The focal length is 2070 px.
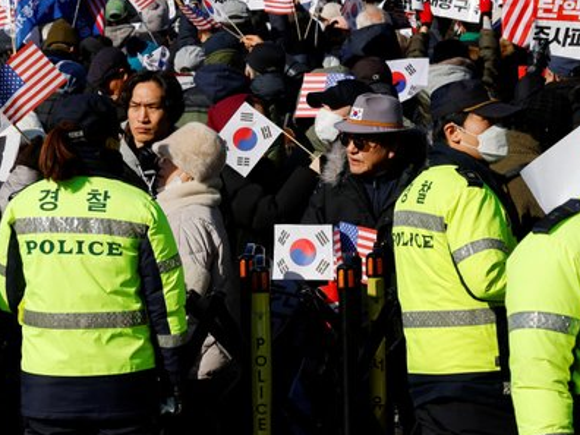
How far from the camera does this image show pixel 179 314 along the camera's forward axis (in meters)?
6.99

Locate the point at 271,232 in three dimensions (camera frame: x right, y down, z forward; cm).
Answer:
(-8, 7, 937)

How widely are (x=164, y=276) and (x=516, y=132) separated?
1974 mm

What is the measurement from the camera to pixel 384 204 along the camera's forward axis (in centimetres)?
856

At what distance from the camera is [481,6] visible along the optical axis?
18523 mm

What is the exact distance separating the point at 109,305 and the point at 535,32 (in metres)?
5.86

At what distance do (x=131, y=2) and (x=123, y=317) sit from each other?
11.9 m

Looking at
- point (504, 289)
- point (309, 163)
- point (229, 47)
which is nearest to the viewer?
point (504, 289)

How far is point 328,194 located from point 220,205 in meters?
0.55

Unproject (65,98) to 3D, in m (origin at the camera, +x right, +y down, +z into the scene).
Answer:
(-0.78, -0.41, 7.13)

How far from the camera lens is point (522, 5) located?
44.3ft

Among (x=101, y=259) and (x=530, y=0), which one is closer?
(x=101, y=259)

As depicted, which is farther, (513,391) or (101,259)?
(101,259)

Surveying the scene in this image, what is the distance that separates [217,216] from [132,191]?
0.96m

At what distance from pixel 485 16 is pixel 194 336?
506 inches

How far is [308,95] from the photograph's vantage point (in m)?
10.1

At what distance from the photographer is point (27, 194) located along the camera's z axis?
7.04 m

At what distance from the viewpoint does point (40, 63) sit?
9.58m

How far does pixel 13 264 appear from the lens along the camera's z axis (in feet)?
23.2

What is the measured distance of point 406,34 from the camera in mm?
19571

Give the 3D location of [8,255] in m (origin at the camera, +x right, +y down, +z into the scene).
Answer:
(-0.97, 0.13, 7.08)

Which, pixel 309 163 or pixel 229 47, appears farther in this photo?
pixel 229 47

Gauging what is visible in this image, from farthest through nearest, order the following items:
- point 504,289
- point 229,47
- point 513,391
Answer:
point 229,47
point 504,289
point 513,391
